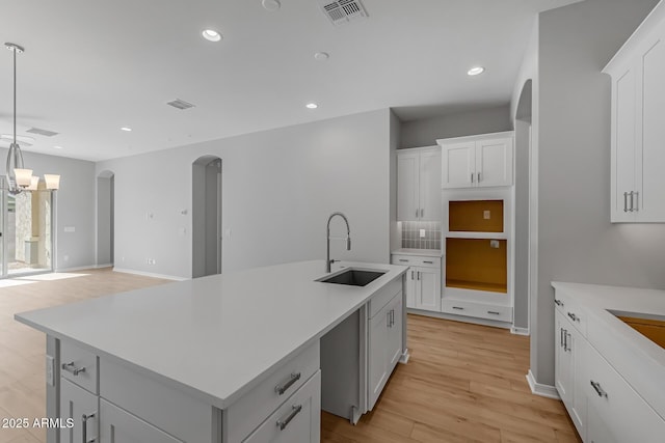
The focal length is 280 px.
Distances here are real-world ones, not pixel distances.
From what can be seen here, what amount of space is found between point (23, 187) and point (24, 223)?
5.17 metres

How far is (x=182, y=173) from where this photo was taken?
605 cm

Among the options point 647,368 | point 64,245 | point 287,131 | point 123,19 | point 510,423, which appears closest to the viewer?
point 647,368

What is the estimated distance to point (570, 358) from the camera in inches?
69.8

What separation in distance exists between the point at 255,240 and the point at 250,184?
105 centimetres

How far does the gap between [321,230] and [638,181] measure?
3.53m

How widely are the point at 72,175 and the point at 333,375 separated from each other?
29.1 feet

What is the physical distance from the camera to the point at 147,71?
2.98 m

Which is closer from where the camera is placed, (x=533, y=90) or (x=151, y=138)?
(x=533, y=90)

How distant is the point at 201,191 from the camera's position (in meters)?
6.08

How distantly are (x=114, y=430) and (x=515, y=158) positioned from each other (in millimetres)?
3983

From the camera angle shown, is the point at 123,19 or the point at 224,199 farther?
the point at 224,199

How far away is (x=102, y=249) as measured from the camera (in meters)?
7.80

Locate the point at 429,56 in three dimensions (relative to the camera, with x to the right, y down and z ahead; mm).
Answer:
(967, -1644, 2758)

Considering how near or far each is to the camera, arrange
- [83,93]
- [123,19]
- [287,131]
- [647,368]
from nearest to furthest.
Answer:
[647,368] < [123,19] < [83,93] < [287,131]

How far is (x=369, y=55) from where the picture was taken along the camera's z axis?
2732 millimetres

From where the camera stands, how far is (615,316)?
4.72 feet

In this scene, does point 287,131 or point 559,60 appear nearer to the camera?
point 559,60

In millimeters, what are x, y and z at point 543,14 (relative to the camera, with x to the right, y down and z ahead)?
(1602, -1575, 2100)

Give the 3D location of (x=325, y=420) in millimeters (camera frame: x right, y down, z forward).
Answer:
(-44, 1314, 1825)

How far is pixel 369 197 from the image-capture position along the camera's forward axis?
4.10 metres

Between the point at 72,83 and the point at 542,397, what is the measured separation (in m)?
5.61

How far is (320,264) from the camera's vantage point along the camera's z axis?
9.09ft
